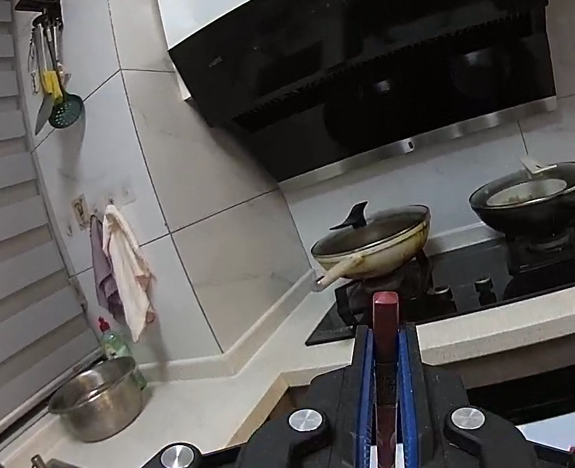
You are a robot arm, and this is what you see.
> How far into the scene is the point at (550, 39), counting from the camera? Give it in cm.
94
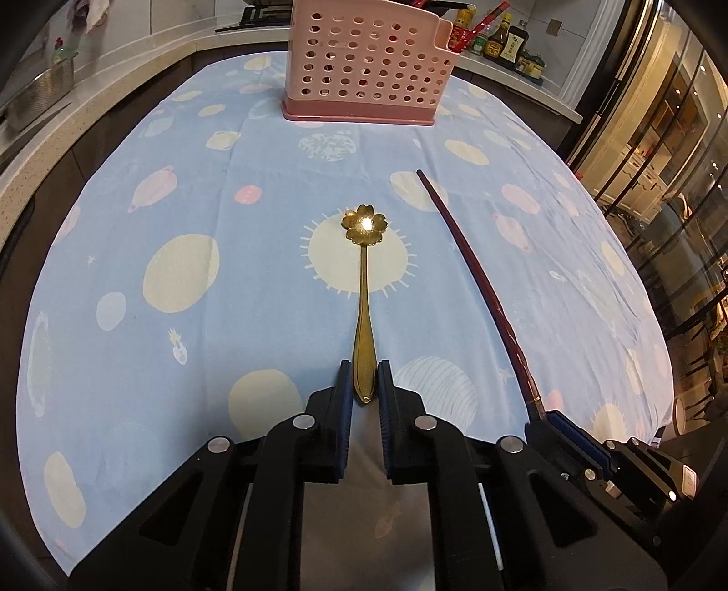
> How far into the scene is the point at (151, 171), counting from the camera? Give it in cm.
17
